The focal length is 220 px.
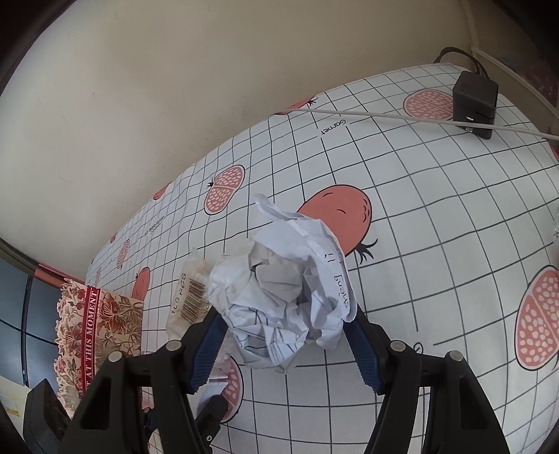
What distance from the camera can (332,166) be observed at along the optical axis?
175mm

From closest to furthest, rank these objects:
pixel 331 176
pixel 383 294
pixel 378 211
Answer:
pixel 383 294
pixel 378 211
pixel 331 176

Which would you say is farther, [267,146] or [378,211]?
[267,146]

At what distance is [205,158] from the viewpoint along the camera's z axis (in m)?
0.303

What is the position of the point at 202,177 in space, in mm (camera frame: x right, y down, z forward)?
(-120, -101, 290)

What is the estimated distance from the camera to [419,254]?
0.114 metres

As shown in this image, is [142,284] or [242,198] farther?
[142,284]

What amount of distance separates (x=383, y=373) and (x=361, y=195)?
12.4 centimetres

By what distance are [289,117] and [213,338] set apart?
10.14 inches

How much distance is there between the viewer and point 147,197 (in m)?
0.465

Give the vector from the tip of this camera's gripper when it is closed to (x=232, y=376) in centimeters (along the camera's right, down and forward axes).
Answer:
(-4.1, 6.6, 1.6)

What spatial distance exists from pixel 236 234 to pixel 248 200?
0.037m

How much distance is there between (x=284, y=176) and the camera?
199 mm

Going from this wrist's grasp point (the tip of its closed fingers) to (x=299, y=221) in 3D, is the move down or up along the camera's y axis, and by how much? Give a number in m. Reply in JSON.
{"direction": "up", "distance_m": 0.047}

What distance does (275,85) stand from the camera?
0.268 metres

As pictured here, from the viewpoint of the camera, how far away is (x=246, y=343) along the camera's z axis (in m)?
0.089

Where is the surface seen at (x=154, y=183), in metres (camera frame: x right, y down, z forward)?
(-0.306, -0.150, 0.428)

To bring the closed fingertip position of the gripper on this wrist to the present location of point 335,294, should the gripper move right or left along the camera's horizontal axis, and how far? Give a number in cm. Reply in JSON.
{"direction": "right", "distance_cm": 2.0}

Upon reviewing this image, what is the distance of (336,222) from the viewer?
0.153m

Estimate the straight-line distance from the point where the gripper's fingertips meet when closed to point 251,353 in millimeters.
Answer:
44

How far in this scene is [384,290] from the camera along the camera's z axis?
118mm

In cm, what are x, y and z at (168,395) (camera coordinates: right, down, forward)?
(-3.6, 4.7, 4.8)

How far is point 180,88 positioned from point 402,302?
0.399m

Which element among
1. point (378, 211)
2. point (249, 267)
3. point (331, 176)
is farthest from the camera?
point (331, 176)

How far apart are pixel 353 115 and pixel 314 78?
0.475 ft

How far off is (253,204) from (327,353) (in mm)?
148

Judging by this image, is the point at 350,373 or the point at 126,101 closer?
the point at 350,373
